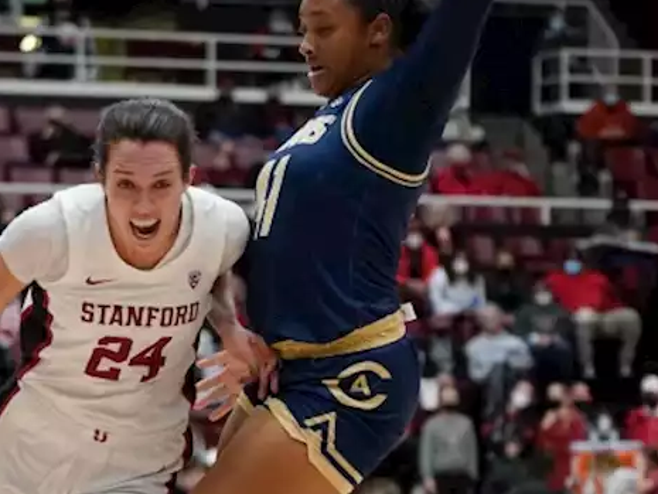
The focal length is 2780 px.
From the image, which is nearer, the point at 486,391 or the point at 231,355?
the point at 231,355

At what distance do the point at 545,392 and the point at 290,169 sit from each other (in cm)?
1683

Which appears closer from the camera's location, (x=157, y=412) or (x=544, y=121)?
(x=157, y=412)

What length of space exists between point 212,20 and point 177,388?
23.6 m

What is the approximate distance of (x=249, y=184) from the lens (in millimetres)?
24340

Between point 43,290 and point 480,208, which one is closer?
point 43,290

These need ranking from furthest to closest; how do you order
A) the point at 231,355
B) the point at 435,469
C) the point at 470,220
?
the point at 470,220
the point at 435,469
the point at 231,355

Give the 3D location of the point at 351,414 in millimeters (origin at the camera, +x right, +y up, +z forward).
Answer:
(47, -347, 5789)

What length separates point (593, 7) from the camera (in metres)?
31.1

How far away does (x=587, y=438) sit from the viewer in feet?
70.9

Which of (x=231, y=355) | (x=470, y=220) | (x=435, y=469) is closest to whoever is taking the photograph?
(x=231, y=355)

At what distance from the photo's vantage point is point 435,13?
19.0 feet

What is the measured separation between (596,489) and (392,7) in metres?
15.4

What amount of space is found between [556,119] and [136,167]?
23.3 metres

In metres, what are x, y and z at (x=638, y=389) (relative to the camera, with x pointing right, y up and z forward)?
(2.64, -1.22, 23.76)

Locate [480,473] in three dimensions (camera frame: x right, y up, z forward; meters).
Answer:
(1.18, -1.77, 21.73)

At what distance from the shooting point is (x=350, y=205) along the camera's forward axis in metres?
5.82

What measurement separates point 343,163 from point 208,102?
2086 cm

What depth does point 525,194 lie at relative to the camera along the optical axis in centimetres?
2670

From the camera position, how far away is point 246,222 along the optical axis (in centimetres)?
609

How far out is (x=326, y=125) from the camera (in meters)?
5.89

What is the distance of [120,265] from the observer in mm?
5847

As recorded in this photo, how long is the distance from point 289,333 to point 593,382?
58.6ft
